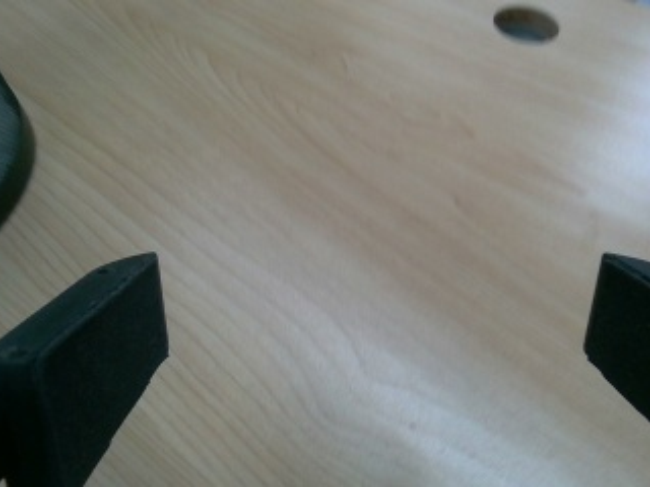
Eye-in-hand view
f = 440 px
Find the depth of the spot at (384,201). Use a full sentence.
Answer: From where the picture was taken, the spot at (384,201) is about 247 millimeters away.
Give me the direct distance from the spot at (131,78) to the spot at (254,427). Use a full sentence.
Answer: The actual distance between the spot at (131,78) and the spot at (254,427) is close to 247 millimeters.
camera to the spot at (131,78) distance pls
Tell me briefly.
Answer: The depth at the spot at (131,78) is 305 millimeters.
